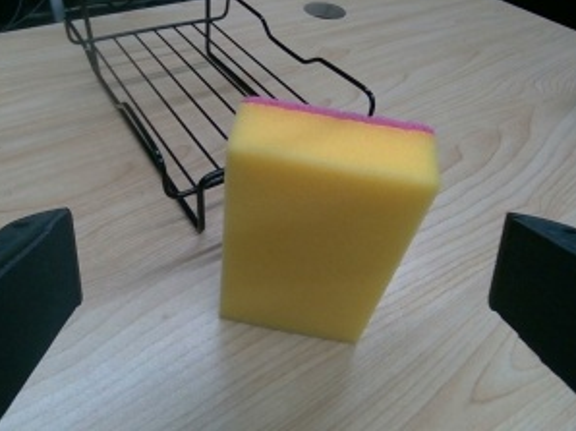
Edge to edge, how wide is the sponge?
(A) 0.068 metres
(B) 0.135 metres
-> (A)
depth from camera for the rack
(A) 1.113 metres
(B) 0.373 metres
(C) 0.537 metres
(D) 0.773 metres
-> (B)
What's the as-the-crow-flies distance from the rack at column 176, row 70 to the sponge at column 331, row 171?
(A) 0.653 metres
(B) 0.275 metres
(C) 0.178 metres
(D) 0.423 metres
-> (B)
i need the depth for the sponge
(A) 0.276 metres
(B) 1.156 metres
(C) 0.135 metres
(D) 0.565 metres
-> (C)
